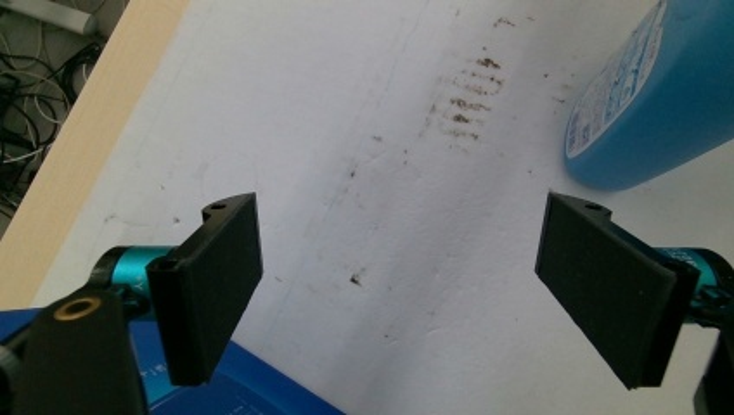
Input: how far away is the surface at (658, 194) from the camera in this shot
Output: Roughly 9.2 in.
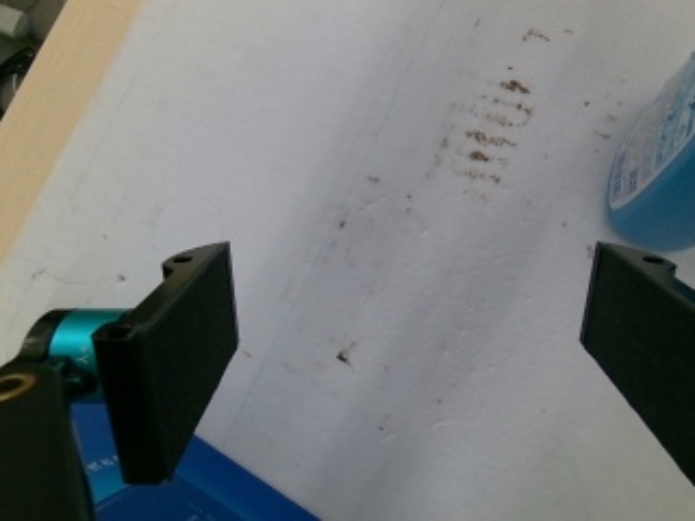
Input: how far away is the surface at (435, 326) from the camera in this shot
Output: Roughly 10.0 in.
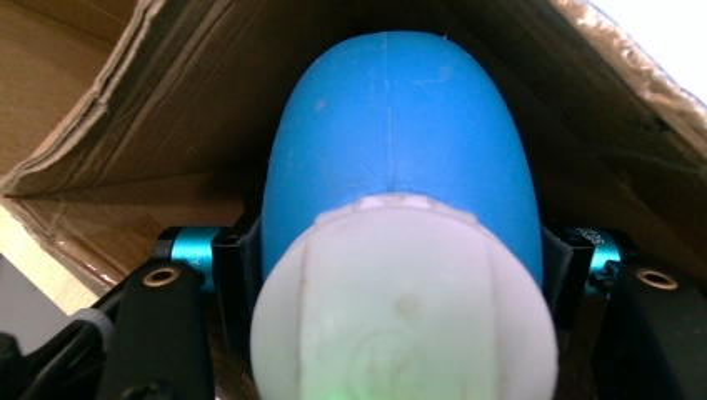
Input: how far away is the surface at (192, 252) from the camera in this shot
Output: Roughly 3.1 in.
